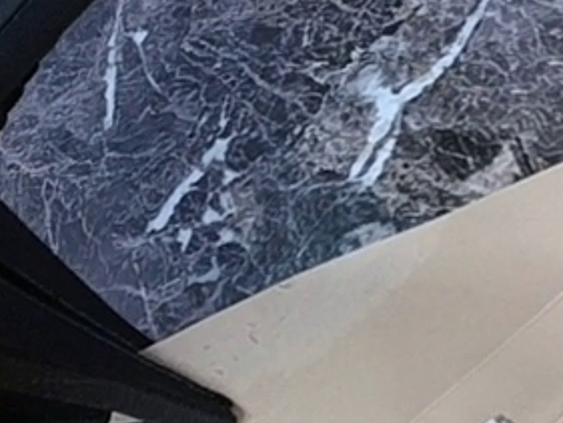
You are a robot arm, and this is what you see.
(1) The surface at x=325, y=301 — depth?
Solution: 17.4 centimetres
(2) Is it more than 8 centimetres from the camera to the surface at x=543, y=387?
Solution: Yes
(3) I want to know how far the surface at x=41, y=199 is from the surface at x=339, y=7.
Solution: 13.4 centimetres
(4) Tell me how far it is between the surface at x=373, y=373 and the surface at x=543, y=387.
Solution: 4.1 centimetres
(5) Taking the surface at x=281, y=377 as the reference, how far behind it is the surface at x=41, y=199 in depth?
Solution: 8.7 centimetres
